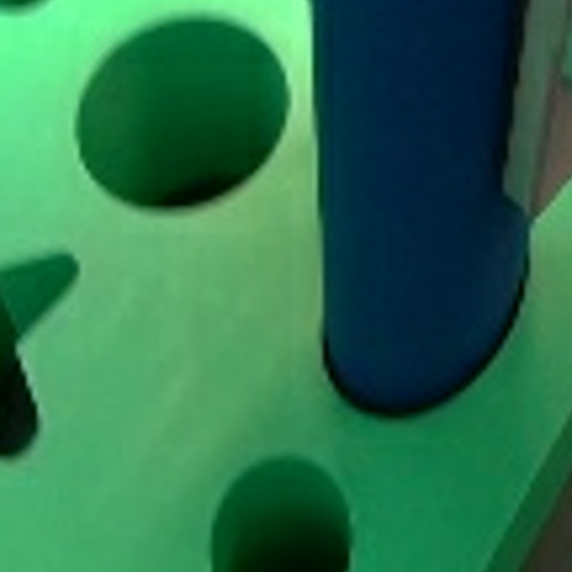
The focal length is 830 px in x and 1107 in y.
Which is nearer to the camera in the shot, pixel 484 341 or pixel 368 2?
pixel 368 2

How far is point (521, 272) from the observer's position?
6.70 inches

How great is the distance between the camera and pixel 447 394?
0.173 meters

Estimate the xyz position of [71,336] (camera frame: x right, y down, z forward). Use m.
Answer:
(-0.046, 0.008, 0.191)

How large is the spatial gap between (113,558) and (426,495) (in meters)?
0.062

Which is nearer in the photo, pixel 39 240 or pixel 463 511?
pixel 463 511

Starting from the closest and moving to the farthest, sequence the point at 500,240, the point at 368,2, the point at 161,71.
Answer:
the point at 368,2, the point at 500,240, the point at 161,71

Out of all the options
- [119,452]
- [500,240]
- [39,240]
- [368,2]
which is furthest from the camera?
[39,240]

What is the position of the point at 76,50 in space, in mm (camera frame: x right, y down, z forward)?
(-56, -48, 231)

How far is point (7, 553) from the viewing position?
0.557 ft

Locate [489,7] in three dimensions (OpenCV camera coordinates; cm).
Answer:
(2.9, -3.0, 11.6)

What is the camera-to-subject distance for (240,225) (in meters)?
0.202

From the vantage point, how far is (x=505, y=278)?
16.1cm

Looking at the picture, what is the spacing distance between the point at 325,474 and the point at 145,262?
2.30 inches

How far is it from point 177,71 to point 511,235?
122mm

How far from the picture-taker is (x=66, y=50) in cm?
23.2

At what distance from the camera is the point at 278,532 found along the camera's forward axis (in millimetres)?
188

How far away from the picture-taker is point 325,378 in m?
0.182

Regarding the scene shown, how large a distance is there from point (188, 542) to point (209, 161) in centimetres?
11.7

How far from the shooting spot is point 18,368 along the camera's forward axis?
0.244 m

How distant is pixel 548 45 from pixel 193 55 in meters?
0.141

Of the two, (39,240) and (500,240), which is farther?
(39,240)
